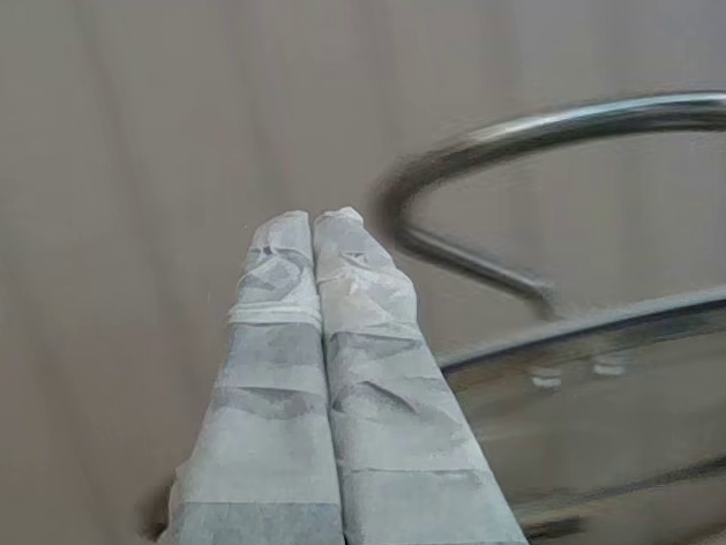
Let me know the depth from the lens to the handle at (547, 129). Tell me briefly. The handle at (547, 129) sits 22 cm from the camera.
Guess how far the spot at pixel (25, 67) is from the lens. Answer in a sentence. From where the picture was taken, the spot at pixel (25, 67) is about 35 cm away.
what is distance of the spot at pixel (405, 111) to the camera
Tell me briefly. The depth of the spot at pixel (405, 111) is 43 cm.
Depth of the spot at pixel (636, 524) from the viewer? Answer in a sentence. Measured from the camera, the spot at pixel (636, 524) is 60 cm away.
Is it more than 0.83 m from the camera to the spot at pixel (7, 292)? no
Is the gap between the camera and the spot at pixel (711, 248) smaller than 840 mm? yes
